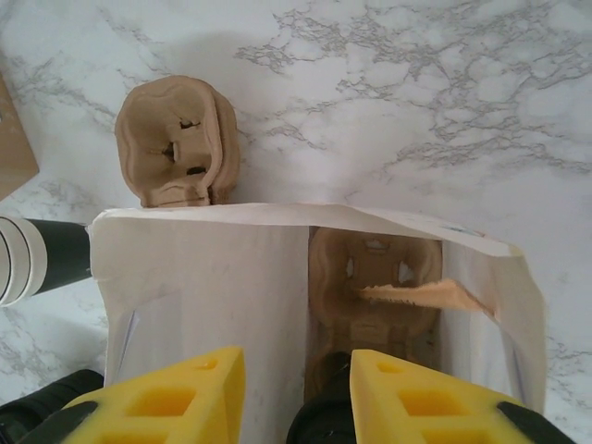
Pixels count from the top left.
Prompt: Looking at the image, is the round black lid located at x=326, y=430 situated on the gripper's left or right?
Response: right

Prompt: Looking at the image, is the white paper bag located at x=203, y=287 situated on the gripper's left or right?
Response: left

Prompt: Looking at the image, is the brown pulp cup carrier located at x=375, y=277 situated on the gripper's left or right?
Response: right

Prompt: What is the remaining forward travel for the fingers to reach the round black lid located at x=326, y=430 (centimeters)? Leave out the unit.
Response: 8.1

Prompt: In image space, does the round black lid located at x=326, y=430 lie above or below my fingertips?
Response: below

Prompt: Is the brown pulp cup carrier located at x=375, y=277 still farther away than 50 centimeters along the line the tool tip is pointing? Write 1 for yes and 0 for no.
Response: 0

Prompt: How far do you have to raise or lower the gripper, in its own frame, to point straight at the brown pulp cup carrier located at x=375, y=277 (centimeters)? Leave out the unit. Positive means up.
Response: -11.5

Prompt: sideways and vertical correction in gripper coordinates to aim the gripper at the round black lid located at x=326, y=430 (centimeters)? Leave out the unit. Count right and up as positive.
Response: [1.7, -13.7]

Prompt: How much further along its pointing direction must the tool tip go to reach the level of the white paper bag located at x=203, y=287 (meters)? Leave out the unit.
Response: 0.064

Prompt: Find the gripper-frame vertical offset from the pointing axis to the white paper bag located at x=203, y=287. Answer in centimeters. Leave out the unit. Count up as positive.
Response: -2.0

